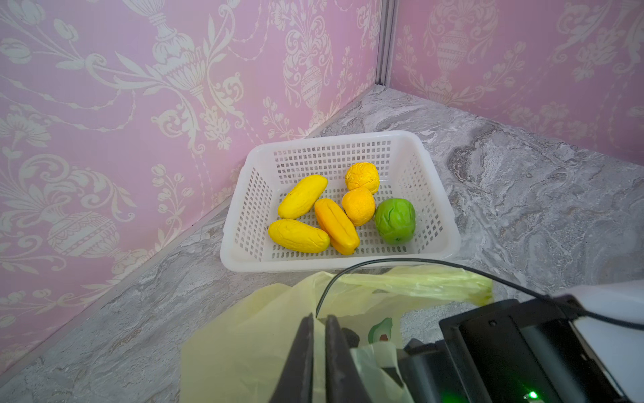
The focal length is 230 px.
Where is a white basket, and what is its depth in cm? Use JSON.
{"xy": [278, 164], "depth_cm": 48.2}
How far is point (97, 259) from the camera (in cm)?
42.0
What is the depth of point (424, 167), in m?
0.396
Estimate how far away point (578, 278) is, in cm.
35.7
